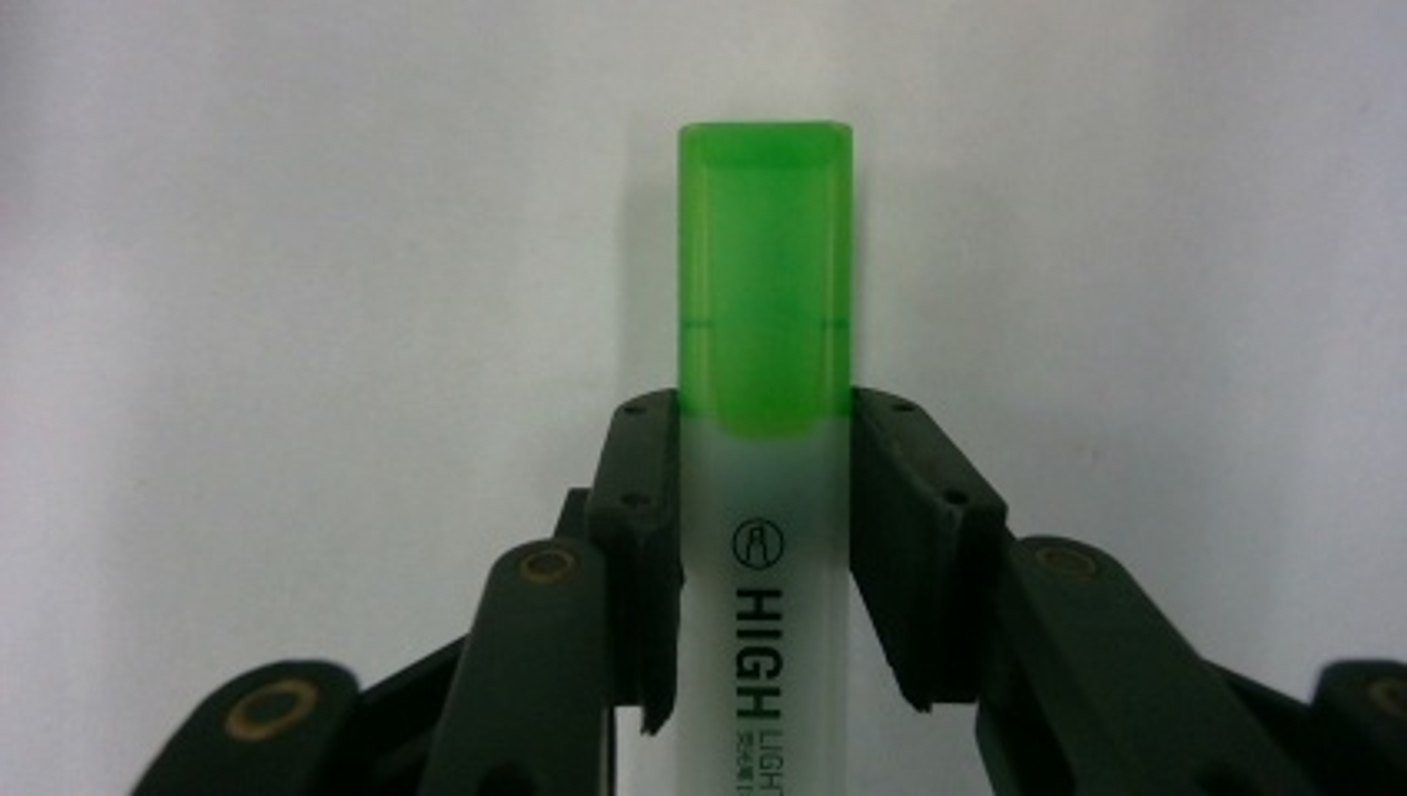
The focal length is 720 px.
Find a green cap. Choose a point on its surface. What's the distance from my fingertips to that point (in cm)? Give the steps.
Where the fingertips would meet: at (764, 446), depth ~ 11.4 cm
Green cap: at (758, 273), depth ~ 8.5 cm
Forward = object depth - fingertip depth = 8.5 - 11.4 = -2.9 cm
Right of the fingertips ~ -0.3 cm
Down from the fingertips ~ -2.2 cm
Straight-line distance = sqrt(forward**2 + right**2 + down**2) = sqrt((-2.9)**2 + (-0.3)**2 + (-2.2)**2) = 3.7 cm
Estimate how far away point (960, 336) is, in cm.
11.7
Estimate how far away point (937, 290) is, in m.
0.117
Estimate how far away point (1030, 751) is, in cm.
6.4
